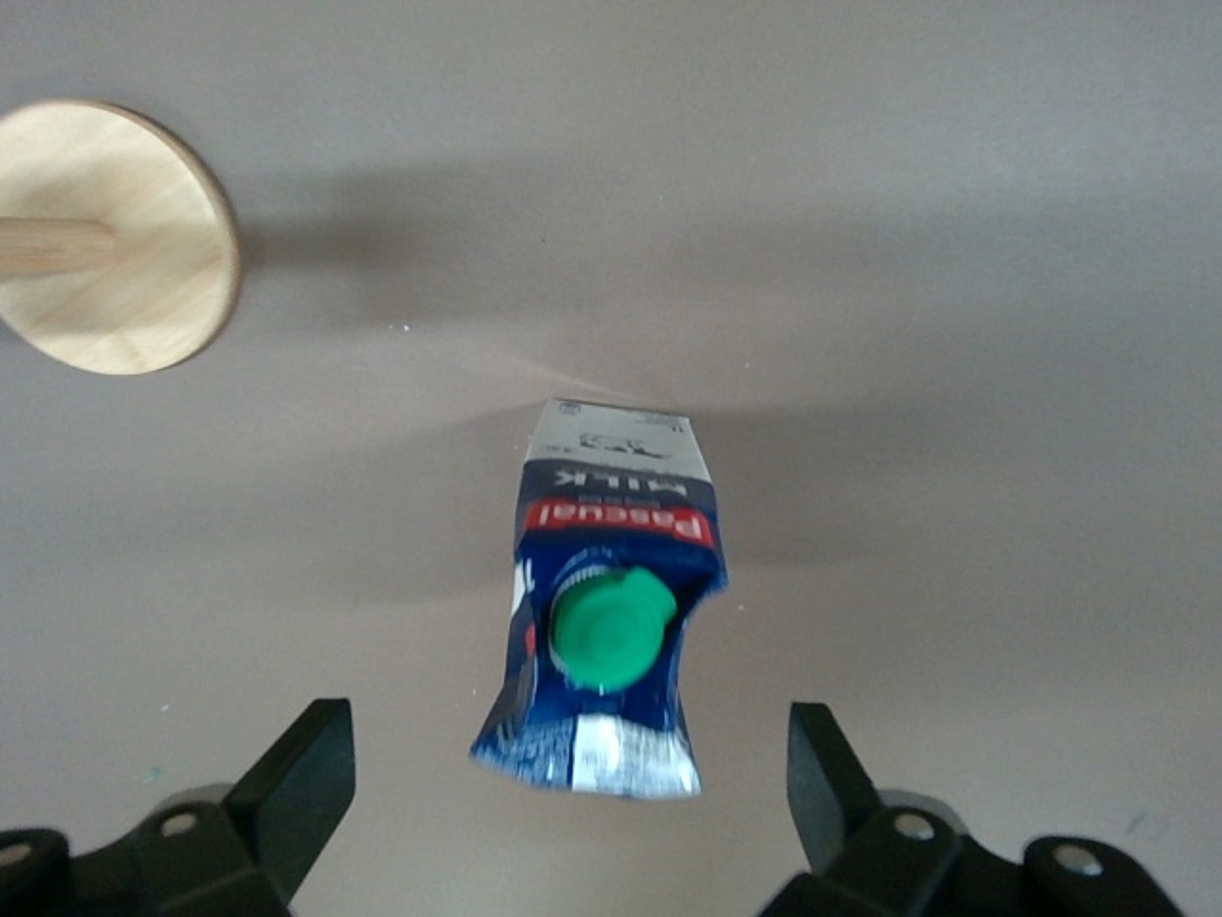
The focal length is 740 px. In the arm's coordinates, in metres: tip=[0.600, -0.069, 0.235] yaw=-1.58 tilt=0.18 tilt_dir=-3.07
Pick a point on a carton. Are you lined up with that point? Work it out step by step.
Carton: at (608, 608)
Spot straight below the gripper: (576, 654)
Offset right in the picture: about 0.009 m
Offset up in the picture: about 0.013 m
Picture right, in the arm's axes = (cos(yaw), sin(yaw)) = (cos(-1.58), sin(-1.58)) = (-0.009, -1.000)
Picture up, in the arm's axes = (-sin(yaw), cos(yaw)) = (1.000, -0.009)
Move = offset right * picture right + offset up * picture up = 0.009 * (-0.009, -1.000) + 0.013 * (1.000, -0.009) = (0.013, -0.009) m
Target = tip + move = (0.600, -0.069) + (0.013, -0.009) = (0.613, -0.078) m
Length of the move = sqrt(0.013^2 + (-0.009)^2) = 0.016 m
Lined up (within 0.02 m)? 0.016 < 0.02, so yes
